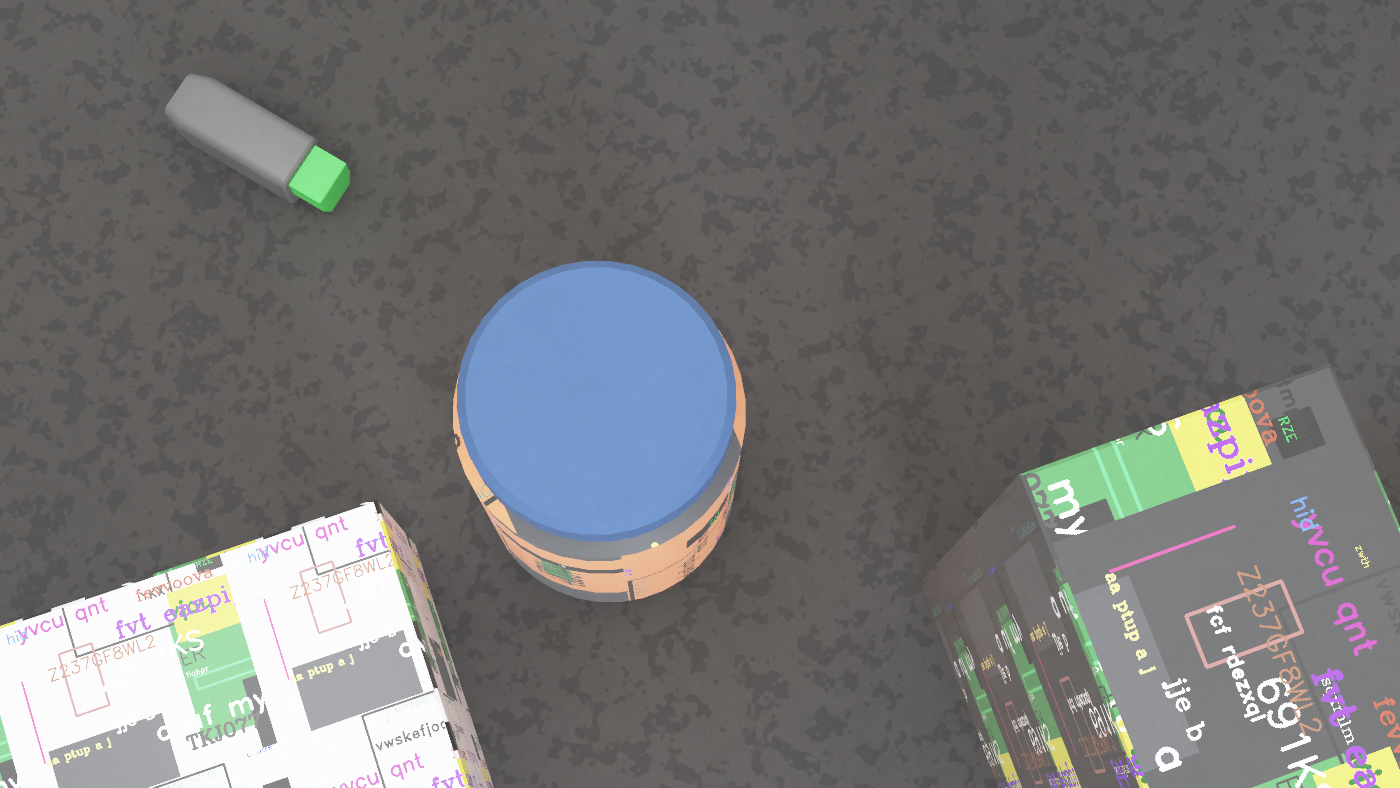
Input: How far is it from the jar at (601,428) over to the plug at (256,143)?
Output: 16.3 cm
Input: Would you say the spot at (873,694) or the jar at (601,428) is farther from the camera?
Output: the spot at (873,694)
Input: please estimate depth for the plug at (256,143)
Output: 57.3 cm
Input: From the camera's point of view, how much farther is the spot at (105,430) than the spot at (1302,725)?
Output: 18.0 cm
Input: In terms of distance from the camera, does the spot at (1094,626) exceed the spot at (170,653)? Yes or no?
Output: no
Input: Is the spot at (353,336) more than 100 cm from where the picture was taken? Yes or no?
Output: no
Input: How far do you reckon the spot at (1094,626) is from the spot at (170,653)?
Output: 20.9 cm
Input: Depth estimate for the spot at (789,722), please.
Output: 56.2 cm
